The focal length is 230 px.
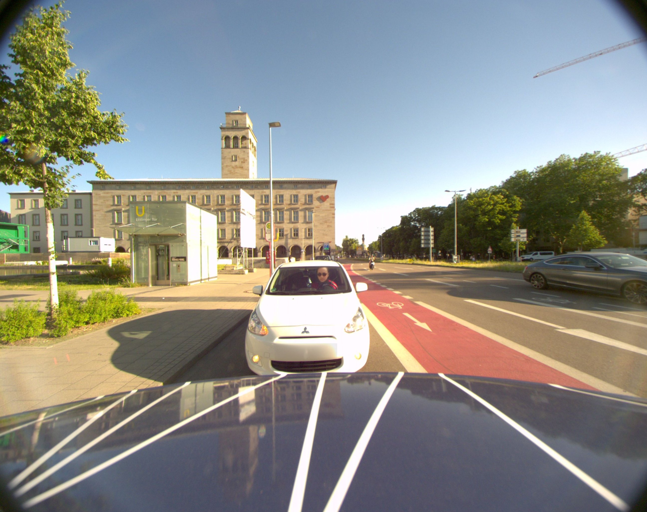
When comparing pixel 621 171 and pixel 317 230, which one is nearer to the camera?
pixel 317 230

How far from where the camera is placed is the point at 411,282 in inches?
510

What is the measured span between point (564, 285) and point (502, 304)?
2639mm

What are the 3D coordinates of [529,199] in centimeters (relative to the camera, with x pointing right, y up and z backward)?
(5299, 1531, -5869)

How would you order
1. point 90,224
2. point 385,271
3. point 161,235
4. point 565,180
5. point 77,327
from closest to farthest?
point 77,327
point 161,235
point 385,271
point 565,180
point 90,224

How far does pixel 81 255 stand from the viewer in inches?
1684

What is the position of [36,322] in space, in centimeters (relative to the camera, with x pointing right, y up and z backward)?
(-552, -122, -435)

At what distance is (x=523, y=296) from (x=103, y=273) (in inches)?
825

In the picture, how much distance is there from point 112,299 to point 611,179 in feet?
280

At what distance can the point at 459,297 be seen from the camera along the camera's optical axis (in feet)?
27.5

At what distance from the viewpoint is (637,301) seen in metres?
5.98

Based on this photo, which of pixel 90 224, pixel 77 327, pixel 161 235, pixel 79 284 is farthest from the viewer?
pixel 90 224

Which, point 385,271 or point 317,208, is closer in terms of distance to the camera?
point 385,271

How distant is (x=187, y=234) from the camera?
11.4 metres

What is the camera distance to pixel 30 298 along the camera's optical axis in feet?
28.1

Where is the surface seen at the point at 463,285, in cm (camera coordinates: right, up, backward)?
(690, -134, -1133)

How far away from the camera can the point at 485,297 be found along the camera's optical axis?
8265 mm

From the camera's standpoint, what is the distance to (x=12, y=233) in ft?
151

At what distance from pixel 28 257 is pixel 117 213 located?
17353 millimetres

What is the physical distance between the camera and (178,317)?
6118 mm

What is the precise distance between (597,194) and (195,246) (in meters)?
83.3

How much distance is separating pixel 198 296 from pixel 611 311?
1305cm

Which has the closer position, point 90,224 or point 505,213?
point 505,213
